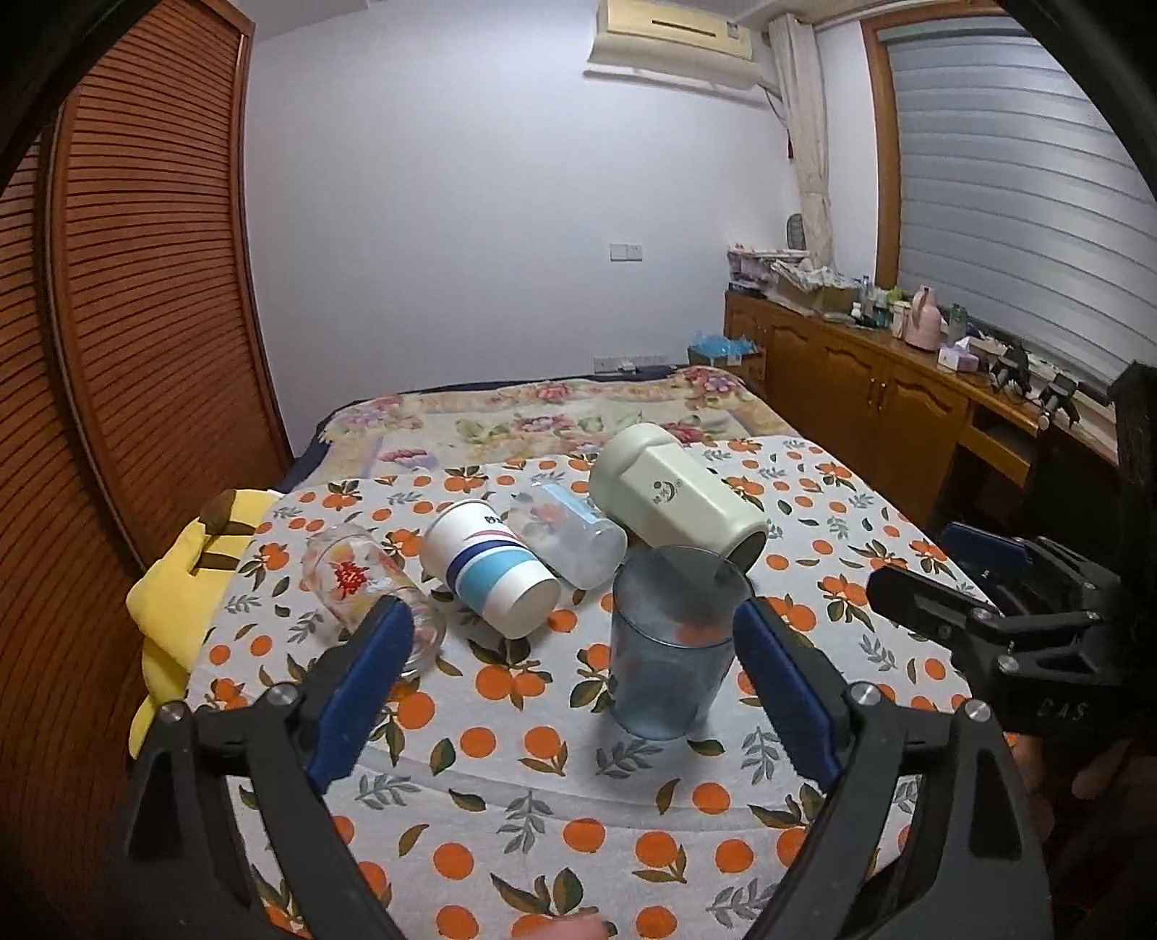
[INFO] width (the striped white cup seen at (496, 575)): 5.6 cm
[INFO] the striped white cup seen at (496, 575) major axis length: 10.1 cm
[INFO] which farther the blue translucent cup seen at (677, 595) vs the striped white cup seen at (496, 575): the striped white cup
